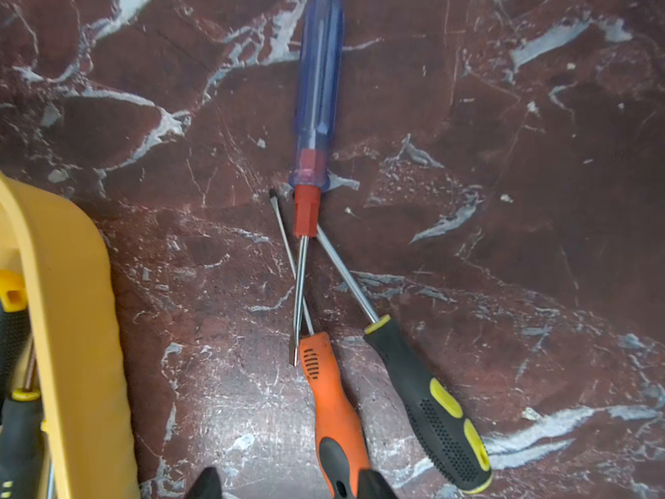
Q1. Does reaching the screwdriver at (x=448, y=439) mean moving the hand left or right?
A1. Right

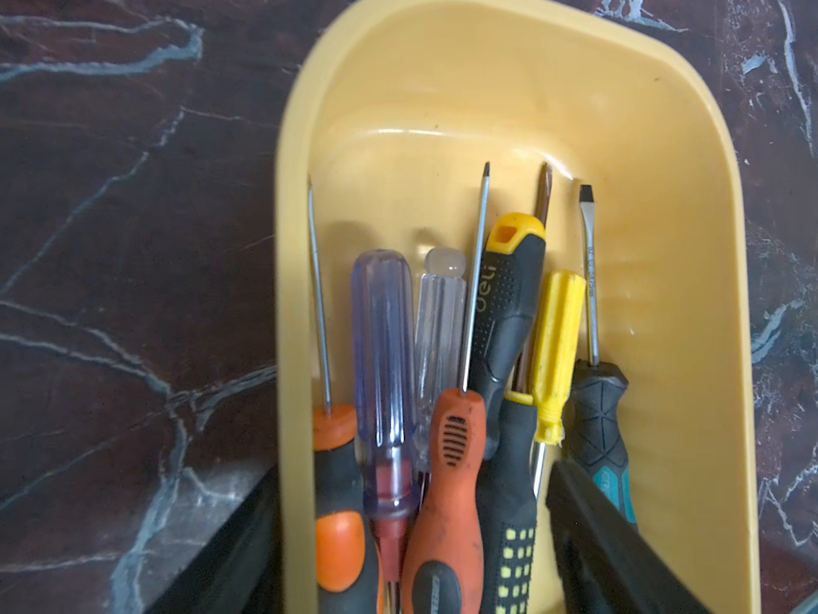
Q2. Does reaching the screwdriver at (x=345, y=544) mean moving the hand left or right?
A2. Left

